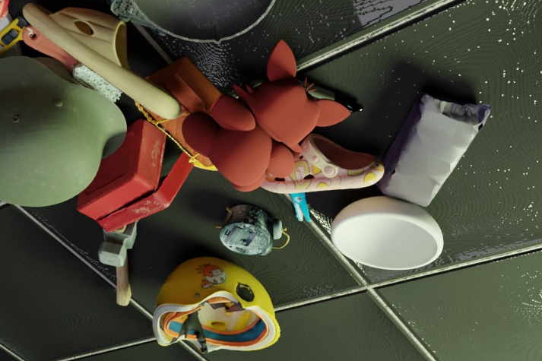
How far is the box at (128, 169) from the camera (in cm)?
112.6
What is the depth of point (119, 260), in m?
1.327
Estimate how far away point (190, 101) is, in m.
1.032
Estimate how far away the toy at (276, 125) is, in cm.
98.2
